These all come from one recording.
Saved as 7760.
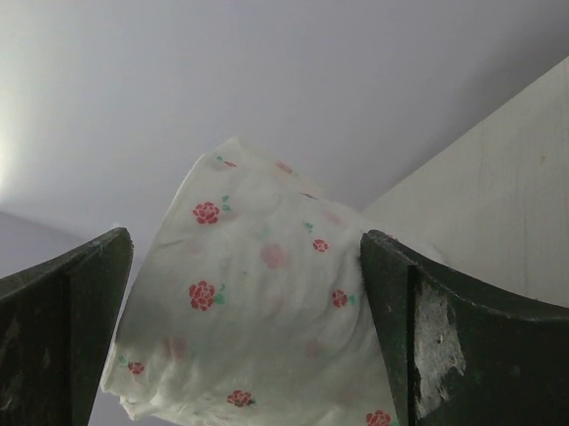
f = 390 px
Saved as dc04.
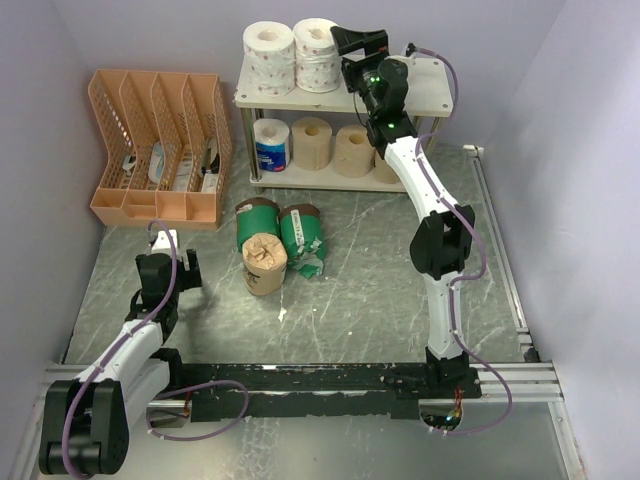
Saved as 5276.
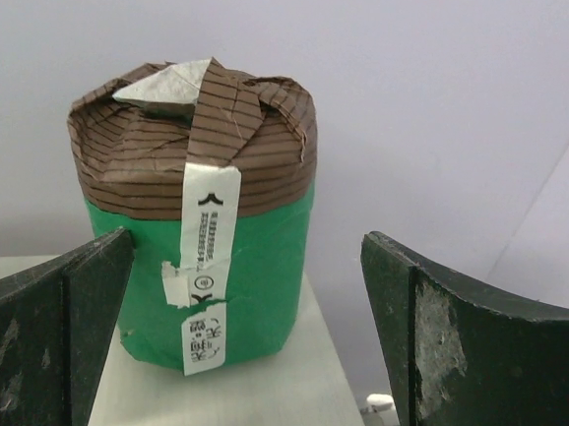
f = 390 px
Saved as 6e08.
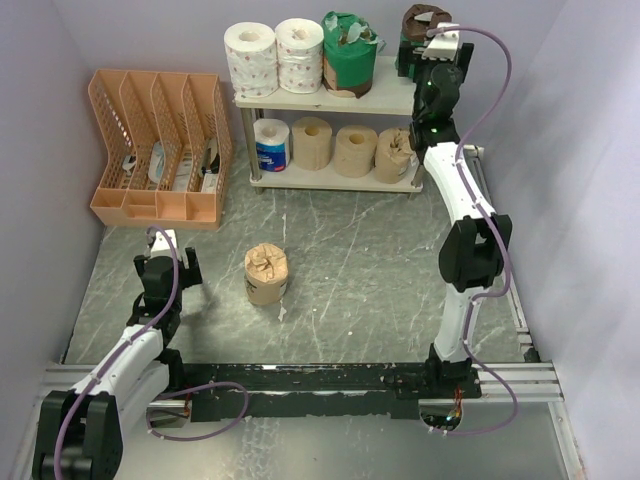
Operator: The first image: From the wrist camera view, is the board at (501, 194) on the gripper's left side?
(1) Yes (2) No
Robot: 2
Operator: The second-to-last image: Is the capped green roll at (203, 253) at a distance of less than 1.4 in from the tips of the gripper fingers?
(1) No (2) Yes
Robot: 2
